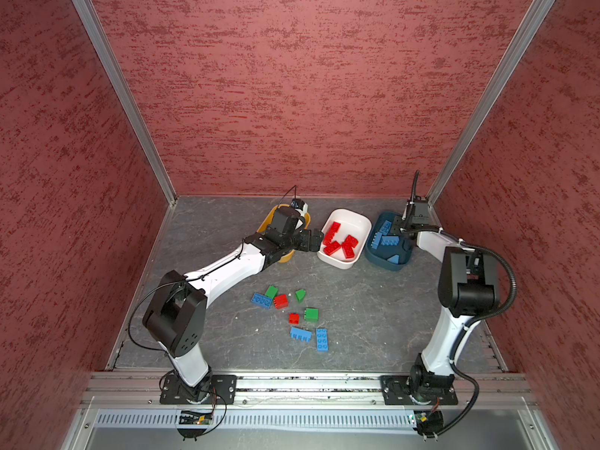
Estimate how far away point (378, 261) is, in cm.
97.3
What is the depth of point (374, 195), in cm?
127.6
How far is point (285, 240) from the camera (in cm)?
67.8
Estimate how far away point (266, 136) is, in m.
1.020
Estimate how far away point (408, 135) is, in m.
1.018
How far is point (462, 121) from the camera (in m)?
0.979
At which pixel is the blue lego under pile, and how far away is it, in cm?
(264, 302), 91.0 cm
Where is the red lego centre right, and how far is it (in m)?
(331, 249), 1.044 m
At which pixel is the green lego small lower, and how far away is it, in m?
(300, 295), 0.916 m
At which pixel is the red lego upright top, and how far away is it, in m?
(350, 242), 1.060 m
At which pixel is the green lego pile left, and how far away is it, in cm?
(271, 291), 92.2 cm
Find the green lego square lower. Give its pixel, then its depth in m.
(311, 314), 0.877 m
